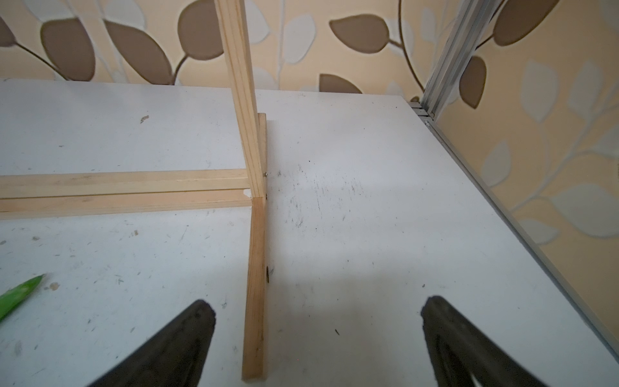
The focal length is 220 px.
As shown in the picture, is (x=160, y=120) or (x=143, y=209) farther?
(x=160, y=120)

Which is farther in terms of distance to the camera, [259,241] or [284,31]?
[284,31]

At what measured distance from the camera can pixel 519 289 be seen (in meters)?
0.20

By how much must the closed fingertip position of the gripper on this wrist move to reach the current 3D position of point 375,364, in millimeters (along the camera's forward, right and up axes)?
(56, 42, -63)

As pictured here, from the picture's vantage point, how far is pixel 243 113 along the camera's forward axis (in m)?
0.14

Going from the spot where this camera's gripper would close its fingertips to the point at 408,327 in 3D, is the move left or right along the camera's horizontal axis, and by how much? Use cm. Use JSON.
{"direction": "right", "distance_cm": 7.2}

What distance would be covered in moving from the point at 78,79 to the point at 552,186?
2.296ft

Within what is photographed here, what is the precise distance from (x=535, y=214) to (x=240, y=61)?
38.1cm

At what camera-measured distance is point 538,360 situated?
0.16 m

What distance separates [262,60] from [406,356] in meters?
0.40

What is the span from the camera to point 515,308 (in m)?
0.19

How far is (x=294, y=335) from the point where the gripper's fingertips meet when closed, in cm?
7.9

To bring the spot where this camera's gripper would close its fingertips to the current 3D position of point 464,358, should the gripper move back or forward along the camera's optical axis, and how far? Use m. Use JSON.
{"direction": "back", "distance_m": 0.028}

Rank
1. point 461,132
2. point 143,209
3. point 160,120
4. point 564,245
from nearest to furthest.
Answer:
point 143,209 < point 564,245 < point 160,120 < point 461,132

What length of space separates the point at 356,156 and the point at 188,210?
8.47 inches

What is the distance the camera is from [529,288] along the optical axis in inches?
7.89

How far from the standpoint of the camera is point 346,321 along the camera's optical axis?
0.545ft

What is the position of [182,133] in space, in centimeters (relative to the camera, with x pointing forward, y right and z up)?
(30.1, -18.4, 7.2)

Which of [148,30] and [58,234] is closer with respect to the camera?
[58,234]

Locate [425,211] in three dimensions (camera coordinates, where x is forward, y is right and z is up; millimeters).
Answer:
(249, 127, -24)

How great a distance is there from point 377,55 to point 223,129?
0.923 feet

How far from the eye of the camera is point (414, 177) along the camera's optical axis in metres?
0.29

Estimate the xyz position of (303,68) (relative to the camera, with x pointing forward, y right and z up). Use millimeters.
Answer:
(374, -19, 195)

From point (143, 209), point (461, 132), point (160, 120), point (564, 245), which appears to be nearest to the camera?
point (143, 209)

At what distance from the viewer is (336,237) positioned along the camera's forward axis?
0.21 meters

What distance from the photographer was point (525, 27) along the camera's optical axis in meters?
0.30

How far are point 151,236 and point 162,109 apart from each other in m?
0.23
